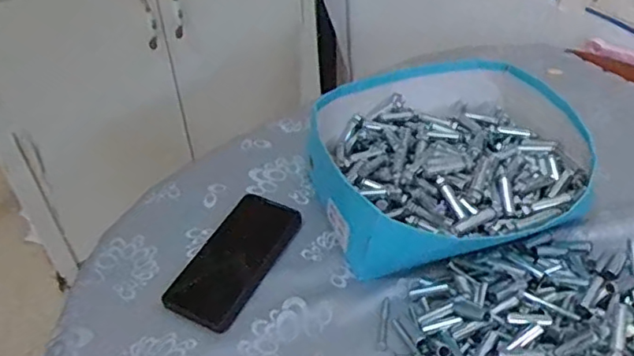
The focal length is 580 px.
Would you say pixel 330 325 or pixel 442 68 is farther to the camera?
pixel 442 68

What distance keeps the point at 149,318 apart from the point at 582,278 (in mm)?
428

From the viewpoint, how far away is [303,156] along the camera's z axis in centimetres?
73.9

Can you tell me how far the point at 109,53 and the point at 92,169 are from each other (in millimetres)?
330

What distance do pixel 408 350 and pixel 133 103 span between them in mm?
1023

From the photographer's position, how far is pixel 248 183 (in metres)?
0.699

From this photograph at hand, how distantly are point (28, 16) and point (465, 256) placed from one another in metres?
0.930

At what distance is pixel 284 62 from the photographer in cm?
145.8

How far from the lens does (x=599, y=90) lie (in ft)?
2.733

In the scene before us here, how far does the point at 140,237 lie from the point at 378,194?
26.7cm

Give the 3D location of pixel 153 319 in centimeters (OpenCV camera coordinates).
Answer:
(-16.1, 14.0, 57.0)

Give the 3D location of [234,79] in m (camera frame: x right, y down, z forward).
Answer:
(-0.204, -0.245, 1.431)

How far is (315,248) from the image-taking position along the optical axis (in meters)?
0.631

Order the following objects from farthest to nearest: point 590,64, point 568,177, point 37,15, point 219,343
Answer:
point 37,15
point 590,64
point 568,177
point 219,343

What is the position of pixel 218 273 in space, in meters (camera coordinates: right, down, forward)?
(-0.102, 0.100, 0.602)

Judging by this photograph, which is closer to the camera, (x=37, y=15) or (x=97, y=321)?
(x=97, y=321)

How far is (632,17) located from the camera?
84.6 cm

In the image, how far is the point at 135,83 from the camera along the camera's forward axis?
4.334 feet

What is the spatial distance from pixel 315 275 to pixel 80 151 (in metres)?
0.973

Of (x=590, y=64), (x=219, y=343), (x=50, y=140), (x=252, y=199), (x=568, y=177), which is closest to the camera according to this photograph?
(x=219, y=343)

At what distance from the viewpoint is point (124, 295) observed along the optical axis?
59.7 centimetres

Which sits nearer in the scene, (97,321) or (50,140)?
(97,321)

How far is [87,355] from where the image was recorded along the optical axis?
0.548m
